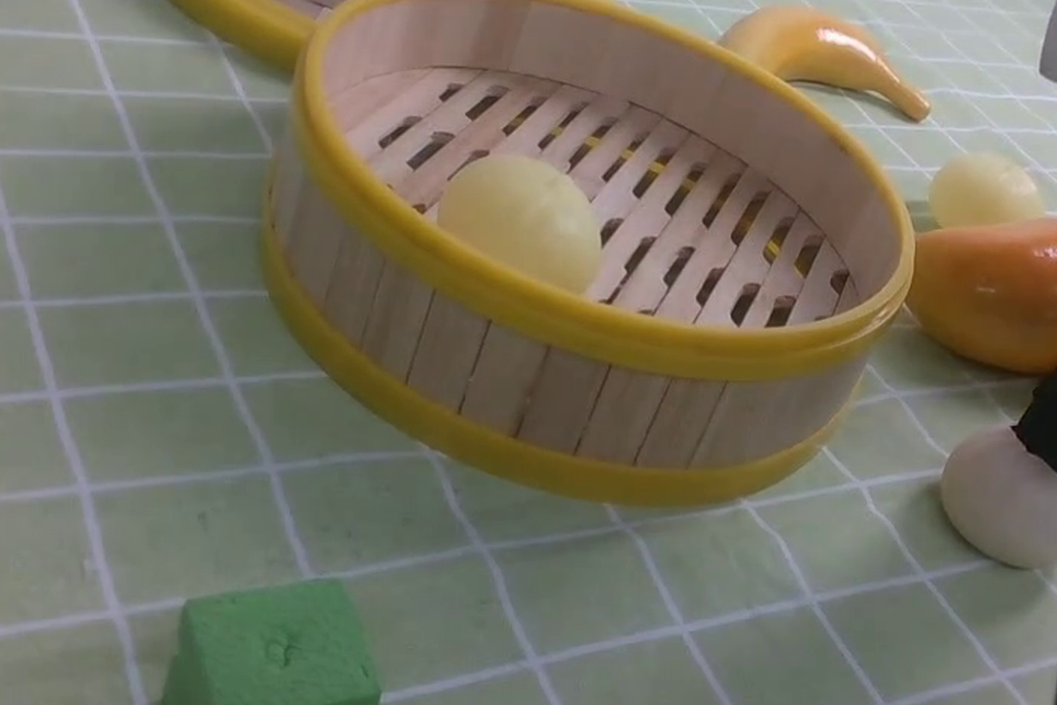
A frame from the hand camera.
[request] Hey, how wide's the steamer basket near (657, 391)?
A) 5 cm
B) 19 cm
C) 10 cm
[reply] B) 19 cm
